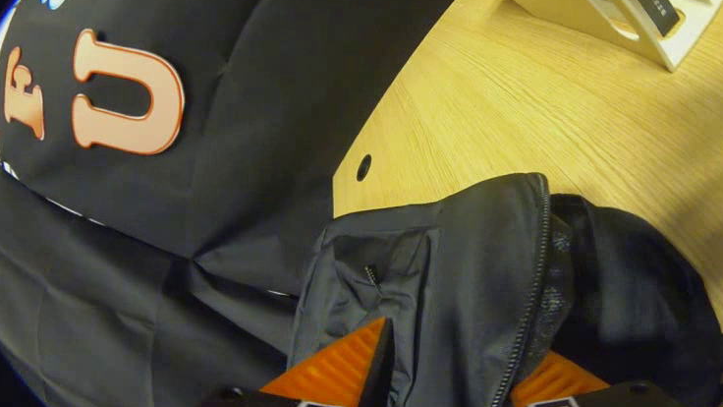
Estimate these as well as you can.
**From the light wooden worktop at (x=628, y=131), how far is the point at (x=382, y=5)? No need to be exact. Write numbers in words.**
forty-nine centimetres

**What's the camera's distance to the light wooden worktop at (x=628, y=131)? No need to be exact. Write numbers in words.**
fifteen centimetres

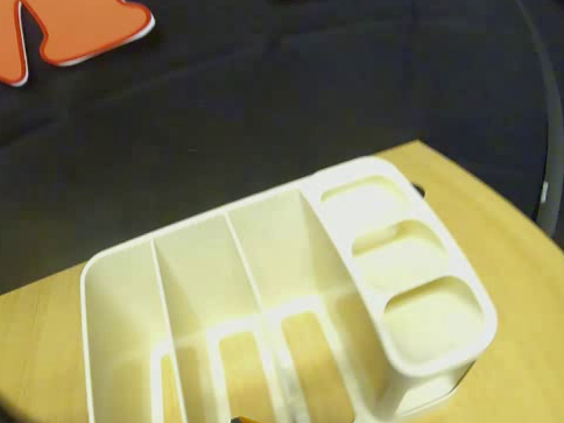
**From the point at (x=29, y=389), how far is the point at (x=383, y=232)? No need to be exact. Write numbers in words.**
fifty-three centimetres

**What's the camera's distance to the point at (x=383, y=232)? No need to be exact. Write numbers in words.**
thirty-three centimetres

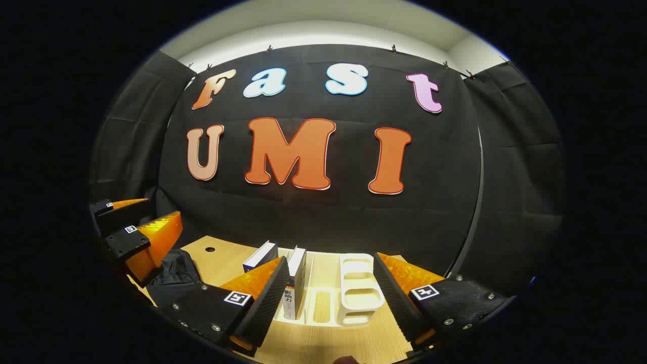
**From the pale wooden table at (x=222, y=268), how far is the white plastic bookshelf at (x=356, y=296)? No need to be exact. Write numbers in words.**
fifty-three centimetres

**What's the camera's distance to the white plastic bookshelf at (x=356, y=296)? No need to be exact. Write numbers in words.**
twenty-eight centimetres

